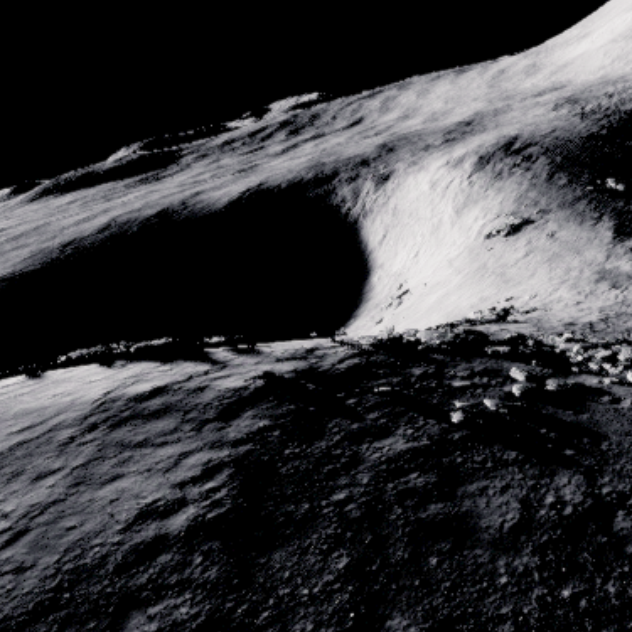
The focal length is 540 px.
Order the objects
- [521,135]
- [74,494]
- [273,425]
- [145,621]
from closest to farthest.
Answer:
[145,621]
[74,494]
[273,425]
[521,135]

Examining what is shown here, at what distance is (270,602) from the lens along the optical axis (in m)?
9.44

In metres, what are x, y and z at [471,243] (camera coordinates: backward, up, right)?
(-62.90, 8.62, 17.53)

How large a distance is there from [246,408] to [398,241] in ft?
209

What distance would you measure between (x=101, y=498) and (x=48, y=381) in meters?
9.06

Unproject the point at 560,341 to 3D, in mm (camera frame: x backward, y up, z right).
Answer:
(-21978, -836, 9365)

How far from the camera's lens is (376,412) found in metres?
15.5

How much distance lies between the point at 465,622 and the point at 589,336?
17.7m

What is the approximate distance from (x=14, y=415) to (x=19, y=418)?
1.43ft

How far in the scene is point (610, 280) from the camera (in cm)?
4203

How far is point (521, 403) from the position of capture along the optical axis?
634 inches

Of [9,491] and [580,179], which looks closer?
[9,491]

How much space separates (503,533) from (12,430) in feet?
42.9

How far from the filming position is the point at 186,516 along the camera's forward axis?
11.3m

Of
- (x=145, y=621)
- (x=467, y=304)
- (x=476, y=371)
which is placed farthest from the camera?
(x=467, y=304)

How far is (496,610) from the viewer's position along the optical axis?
930 centimetres

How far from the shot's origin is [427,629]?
29.6 feet

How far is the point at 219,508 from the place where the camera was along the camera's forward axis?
11489 millimetres

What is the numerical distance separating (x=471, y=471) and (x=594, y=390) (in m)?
6.72

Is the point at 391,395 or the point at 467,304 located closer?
the point at 391,395

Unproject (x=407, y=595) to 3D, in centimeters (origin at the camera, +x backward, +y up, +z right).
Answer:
(-958, -452, 144)

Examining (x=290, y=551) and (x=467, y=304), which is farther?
(x=467, y=304)

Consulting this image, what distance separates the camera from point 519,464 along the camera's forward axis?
1301cm
